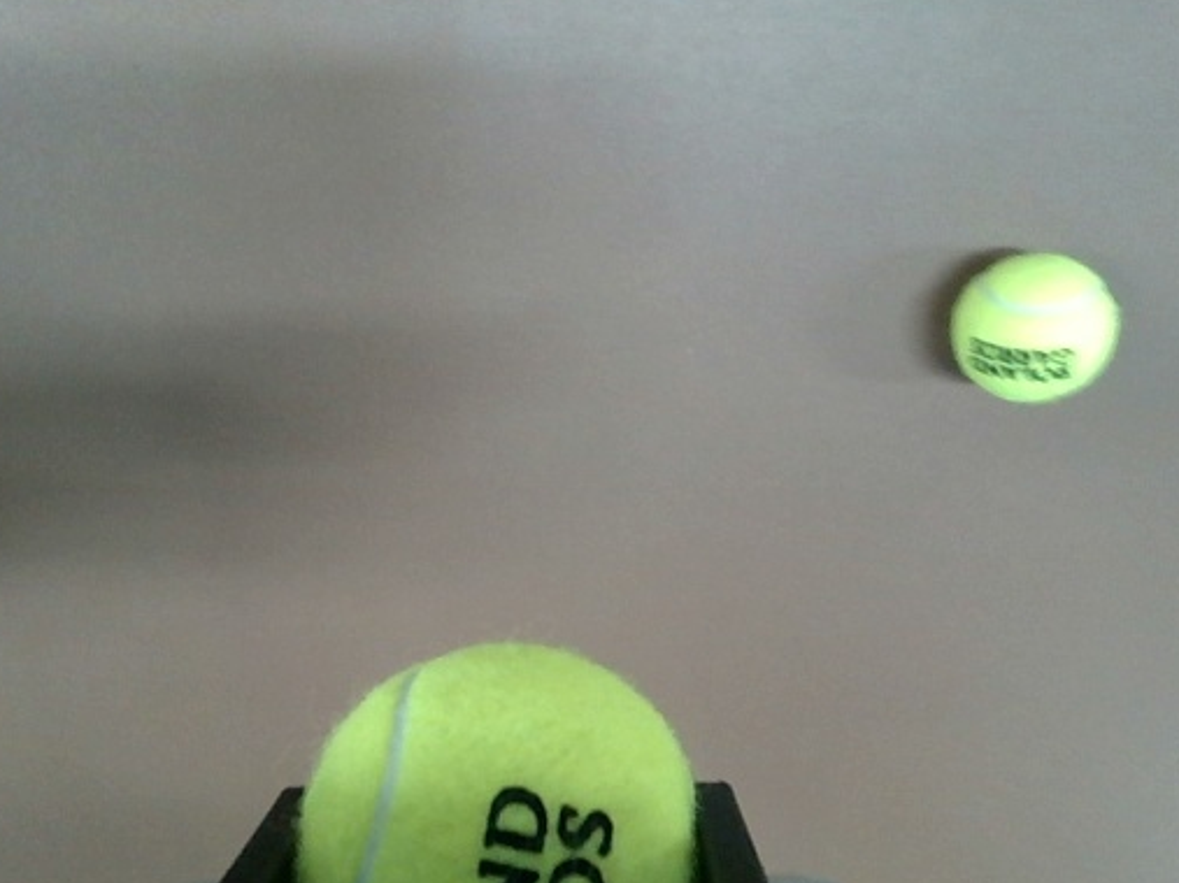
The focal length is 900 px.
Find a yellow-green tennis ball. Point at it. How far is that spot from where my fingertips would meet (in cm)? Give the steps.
Where the fingertips would meet: at (506, 819), depth ≈ 16.4 cm
Yellow-green tennis ball: at (1033, 319), depth ≈ 39.7 cm
Forward = object depth - fingertip depth = 39.7 - 16.4 = 23.3 cm
Right of the fingertips ≈ 21.9 cm
Down from the fingertips ≈ -13.6 cm
Distance = √(forward² + right² + down²) = √(23.3² + 21.9² + (-13.6)²) = 34.7 cm
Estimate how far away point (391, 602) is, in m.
0.520
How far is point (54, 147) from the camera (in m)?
0.405
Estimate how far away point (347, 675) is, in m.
0.543
